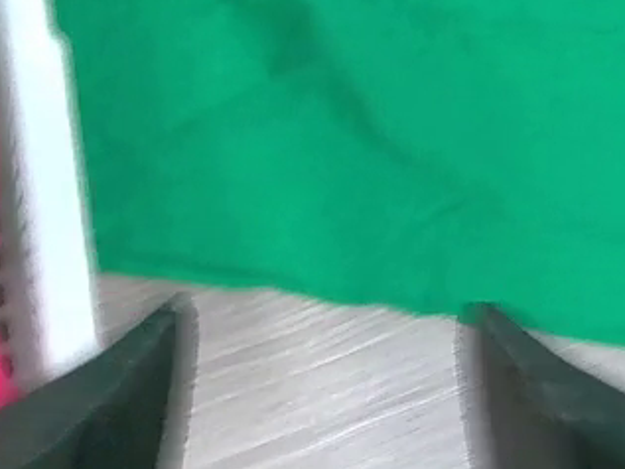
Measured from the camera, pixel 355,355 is 0.378m away.
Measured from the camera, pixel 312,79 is 0.373m away.
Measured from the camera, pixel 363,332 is 0.378m away.
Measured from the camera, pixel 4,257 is 0.334m away.
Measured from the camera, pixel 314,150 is 0.374m away.
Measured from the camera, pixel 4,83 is 0.311m away.
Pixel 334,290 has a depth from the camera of 0.375m.
